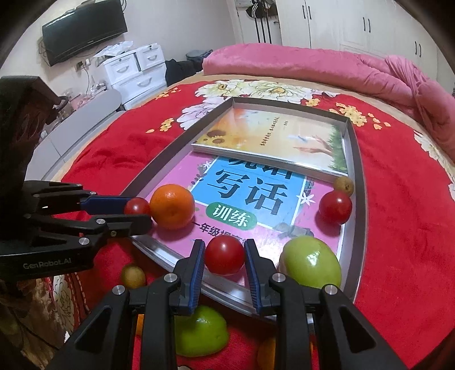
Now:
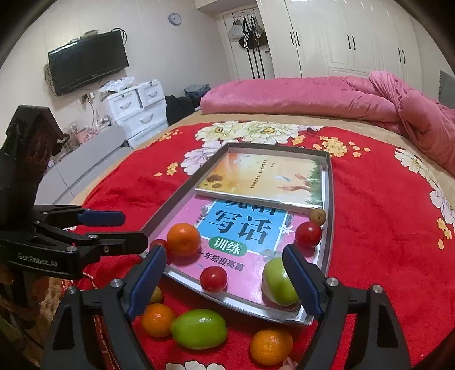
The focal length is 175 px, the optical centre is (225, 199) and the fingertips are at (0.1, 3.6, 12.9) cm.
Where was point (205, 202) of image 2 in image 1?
[203, 160]
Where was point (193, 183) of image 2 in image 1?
[189, 138]
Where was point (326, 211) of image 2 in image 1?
[353, 181]
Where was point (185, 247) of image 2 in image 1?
[174, 216]
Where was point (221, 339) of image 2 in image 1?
[220, 347]
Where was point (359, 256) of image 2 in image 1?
[386, 243]
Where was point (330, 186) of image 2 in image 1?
[356, 154]
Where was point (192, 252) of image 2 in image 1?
[183, 224]
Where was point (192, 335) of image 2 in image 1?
[184, 342]
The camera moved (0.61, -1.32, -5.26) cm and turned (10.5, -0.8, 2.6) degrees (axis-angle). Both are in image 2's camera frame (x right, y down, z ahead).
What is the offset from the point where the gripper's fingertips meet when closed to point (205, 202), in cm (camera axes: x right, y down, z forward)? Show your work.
Same point in image 1: (203, 160)
Lens distortion: small
With the camera's turn undone = (203, 160) rotated by (-10.5, 0.8, -2.6) degrees = (205, 194)
Parallax in y = 194 − 202 = -8 px, too small to triangulate
Depth ≈ 28.6 cm
Right of the camera = (x − centre x) × depth / focal length = (205 − 225) × 28.6 / 175 = -3.3 cm
Down from the camera = (y − centre y) × depth / focal length = (202 − 199) × 28.6 / 175 = 0.5 cm
From the fingertips = (right, down, depth) − fingertips = (-3.3, 0.5, 28.6) − (0.1, 3.6, 12.9) = (-3.4, -3.1, 15.7) cm
If I closed now, would that point be between the fingertips? no
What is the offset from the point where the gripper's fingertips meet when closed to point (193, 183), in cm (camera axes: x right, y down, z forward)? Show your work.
Same point in image 1: (189, 138)
Lens distortion: small
With the camera's turn undone = (189, 138) rotated by (-10.5, 0.8, -2.6) degrees = (191, 174)
Parallax in y = 174 − 183 = -9 px, too small to triangulate
Depth ≈ 30.5 cm
Right of the camera ≈ -5.8 cm
Down from the camera ≈ -2.8 cm
From the fingertips = (right, down, depth) − fingertips = (-5.8, -2.8, 30.5) − (0.1, 3.6, 12.9) = (-5.9, -6.4, 17.6) cm
If I closed now, would that point be between the fingertips? no
